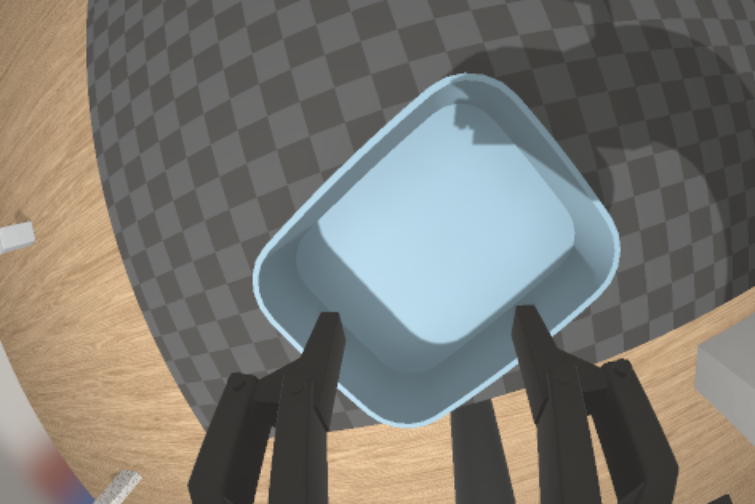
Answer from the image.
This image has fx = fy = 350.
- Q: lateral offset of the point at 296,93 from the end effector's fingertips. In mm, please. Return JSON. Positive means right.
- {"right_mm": -88}
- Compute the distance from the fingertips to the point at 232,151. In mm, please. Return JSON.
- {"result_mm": 217}
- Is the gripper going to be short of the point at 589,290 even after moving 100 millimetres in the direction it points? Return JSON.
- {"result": false}
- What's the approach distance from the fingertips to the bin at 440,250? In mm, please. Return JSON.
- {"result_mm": 130}
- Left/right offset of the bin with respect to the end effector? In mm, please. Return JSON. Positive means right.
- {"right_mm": 12}
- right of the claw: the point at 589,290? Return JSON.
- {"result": true}
